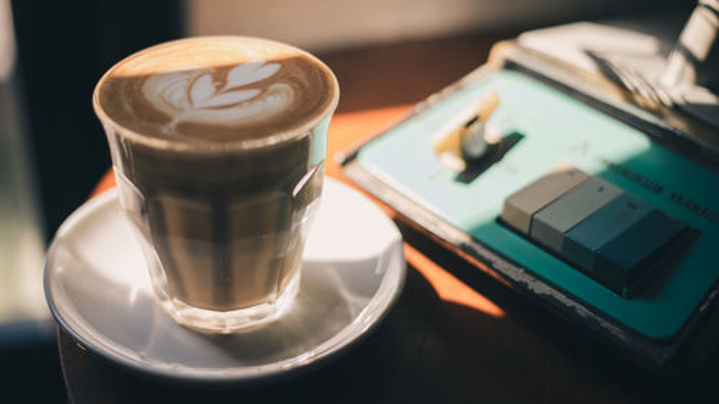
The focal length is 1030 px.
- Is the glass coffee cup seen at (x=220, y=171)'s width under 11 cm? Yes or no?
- yes
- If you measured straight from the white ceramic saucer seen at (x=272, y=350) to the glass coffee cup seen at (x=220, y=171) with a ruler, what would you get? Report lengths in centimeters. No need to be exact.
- They're about 7 cm apart.
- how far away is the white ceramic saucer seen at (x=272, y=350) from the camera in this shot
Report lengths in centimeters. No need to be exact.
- About 39 cm from the camera.
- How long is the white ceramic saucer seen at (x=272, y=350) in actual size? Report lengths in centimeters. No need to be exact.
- Best guess, 14 cm.
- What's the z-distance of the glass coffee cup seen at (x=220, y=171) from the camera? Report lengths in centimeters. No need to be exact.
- About 35 cm.
